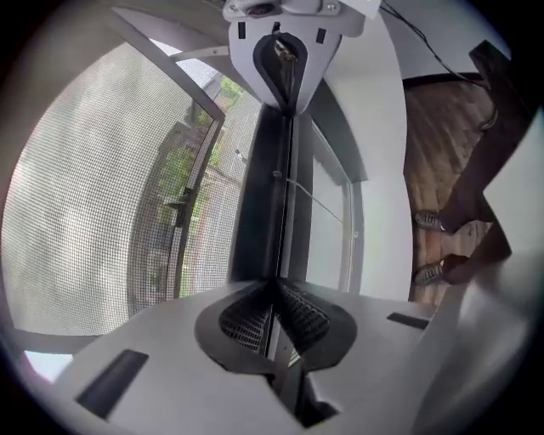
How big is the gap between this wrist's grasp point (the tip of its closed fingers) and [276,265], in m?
0.009

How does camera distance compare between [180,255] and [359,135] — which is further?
[359,135]

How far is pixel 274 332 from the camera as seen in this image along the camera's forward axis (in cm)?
9.6

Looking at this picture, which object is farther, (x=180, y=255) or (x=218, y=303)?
(x=180, y=255)

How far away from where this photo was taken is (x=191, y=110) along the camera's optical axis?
0.317m

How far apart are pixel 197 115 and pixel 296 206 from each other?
1.603 ft

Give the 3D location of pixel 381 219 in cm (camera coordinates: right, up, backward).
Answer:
(69.5, -2.1, -66.2)

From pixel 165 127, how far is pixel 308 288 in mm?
487

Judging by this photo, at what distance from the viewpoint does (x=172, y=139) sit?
0.944ft

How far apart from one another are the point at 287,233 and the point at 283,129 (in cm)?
12.1

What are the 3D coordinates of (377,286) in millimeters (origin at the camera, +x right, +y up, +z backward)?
(627, -414, -566)

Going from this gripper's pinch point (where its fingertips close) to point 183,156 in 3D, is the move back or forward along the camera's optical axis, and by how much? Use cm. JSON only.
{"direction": "forward", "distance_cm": 21.1}

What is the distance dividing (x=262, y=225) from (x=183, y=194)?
0.331 m

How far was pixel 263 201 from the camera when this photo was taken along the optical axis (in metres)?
0.115

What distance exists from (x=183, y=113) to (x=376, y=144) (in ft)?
2.705

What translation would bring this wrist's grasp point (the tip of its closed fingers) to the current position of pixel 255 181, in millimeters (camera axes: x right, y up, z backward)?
(-22, 85, -3)

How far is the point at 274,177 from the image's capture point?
122 millimetres

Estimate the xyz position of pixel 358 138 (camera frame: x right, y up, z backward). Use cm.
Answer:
(41.1, 36.4, -48.0)

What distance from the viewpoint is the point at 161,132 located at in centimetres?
25.9

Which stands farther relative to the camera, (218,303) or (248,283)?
(248,283)

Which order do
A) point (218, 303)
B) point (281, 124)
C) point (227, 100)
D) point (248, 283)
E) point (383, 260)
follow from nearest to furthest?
point (218, 303) → point (248, 283) → point (281, 124) → point (227, 100) → point (383, 260)

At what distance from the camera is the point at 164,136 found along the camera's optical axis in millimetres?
267

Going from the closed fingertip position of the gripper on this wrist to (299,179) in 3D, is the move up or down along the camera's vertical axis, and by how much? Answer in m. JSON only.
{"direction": "up", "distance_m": 0.092}

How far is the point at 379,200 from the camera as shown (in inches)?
27.23

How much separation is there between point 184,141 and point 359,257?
1040 millimetres

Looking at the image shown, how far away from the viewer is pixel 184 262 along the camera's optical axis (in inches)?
12.65

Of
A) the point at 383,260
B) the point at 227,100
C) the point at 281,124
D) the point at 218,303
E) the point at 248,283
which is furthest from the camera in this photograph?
the point at 383,260
